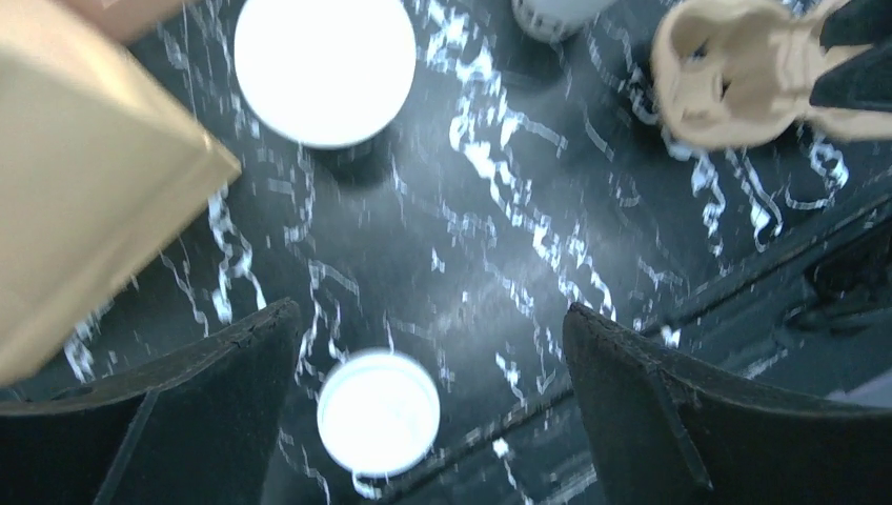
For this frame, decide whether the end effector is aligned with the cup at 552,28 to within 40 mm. No.
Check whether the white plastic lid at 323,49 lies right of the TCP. No.
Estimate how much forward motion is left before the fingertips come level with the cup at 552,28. About 258 mm.
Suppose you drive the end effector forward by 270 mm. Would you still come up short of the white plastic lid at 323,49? No.
